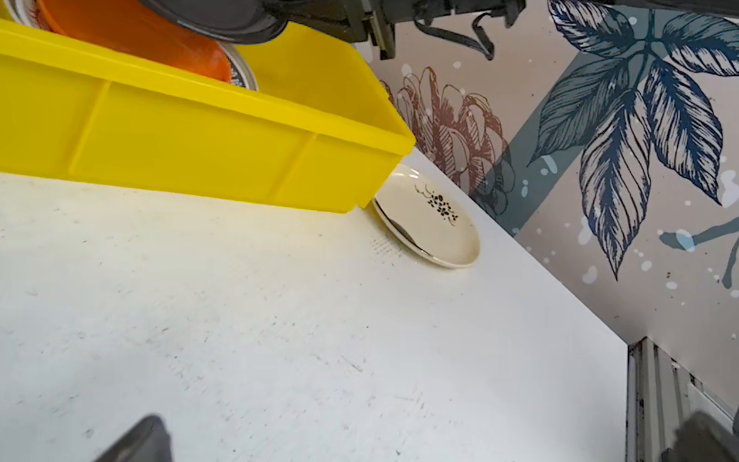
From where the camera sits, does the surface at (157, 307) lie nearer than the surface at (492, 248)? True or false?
true

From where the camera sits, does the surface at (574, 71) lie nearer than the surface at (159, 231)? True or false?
false

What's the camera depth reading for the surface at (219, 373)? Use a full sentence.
The surface at (219, 373) has a depth from the camera of 328 millimeters.

